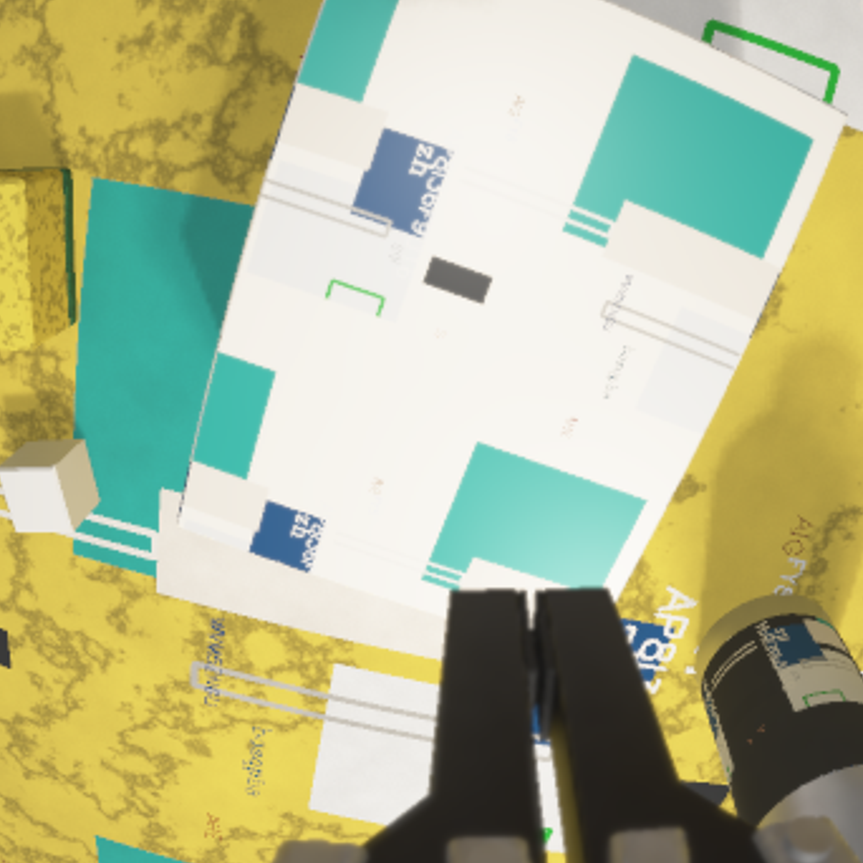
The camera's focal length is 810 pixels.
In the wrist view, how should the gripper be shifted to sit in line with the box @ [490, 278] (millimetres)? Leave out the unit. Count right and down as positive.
(-1, -21)
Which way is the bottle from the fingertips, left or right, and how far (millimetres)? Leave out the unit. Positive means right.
111
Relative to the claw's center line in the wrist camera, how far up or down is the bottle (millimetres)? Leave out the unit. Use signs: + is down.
130
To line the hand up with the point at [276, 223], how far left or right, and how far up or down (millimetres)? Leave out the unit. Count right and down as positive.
(-52, -35)
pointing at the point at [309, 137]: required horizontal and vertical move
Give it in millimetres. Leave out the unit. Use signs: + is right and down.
(-43, -55)
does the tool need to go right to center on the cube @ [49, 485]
no
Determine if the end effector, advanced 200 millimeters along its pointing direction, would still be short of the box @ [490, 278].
no
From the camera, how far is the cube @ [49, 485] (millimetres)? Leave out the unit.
279
